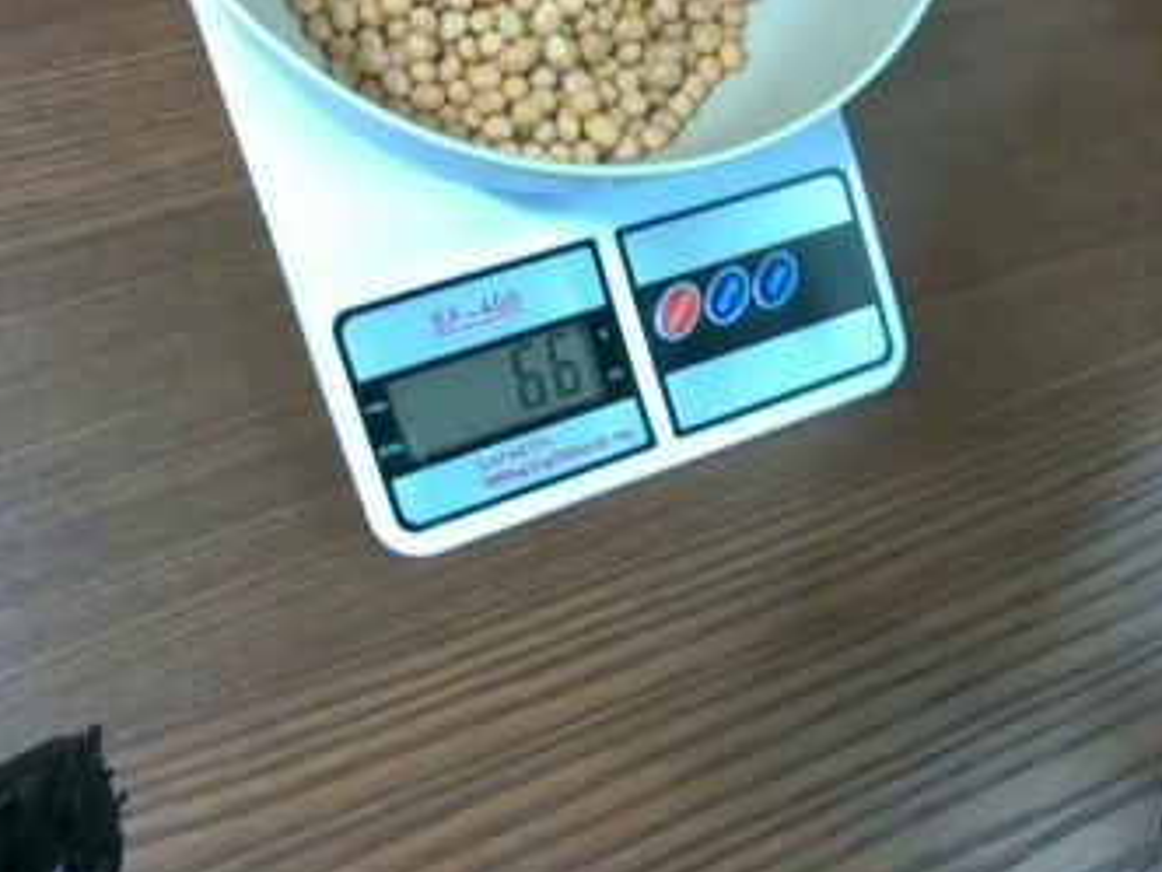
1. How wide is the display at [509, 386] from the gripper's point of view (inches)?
0.8
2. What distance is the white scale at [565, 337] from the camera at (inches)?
11.3
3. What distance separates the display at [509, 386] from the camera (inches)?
11.1
